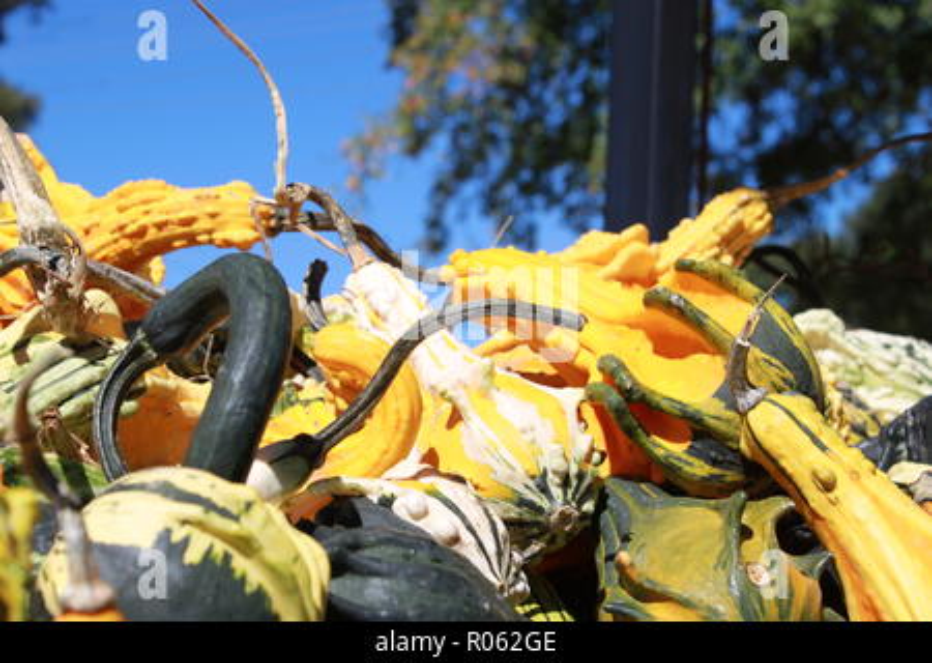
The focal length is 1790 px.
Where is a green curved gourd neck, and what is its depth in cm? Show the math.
Location: (241, 357)
Edge pixels: (228, 255), (230, 479)
Span in pixels = √((230 − 228)² + (479 − 255)²) = 224 px
True span ≈ 7.4 cm
Distance from the camera = focal length × true span ÷ span in pixels = 1790 × 7.4 ÷ 224 = 59.1 cm
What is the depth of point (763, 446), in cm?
68.9
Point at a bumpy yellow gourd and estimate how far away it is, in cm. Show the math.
Location: (487, 419)
Edge pixels: (355, 272), (583, 525)
Span in pixels = √((583 − 355)² + (525 − 272)²) = 341 px
True span ≈ 13.8 cm
Distance from the camera = focal length × true span ÷ span in pixels = 1790 × 13.8 ÷ 341 = 72.4 cm
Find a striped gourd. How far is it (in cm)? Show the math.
Location: (195, 552)
Edge pixels: (56, 543), (328, 572)
Span in pixels = √((328 − 56)² + (572 − 543)²) = 274 px
True span ≈ 8.3 cm
Distance from the camera = focal length × true span ÷ span in pixels = 1790 × 8.3 ÷ 274 = 54.2 cm
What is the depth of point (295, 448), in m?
0.62
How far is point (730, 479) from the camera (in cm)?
72.0
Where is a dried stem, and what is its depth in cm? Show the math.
Location: (63, 502)
Edge pixels: (27, 371), (92, 612)
Span in pixels = √((92 − 27)² + (612 − 371)²) = 250 px
True span ≈ 7.1 cm
Distance from the camera = focal length × true span ÷ span in pixels = 1790 × 7.1 ÷ 250 = 50.8 cm
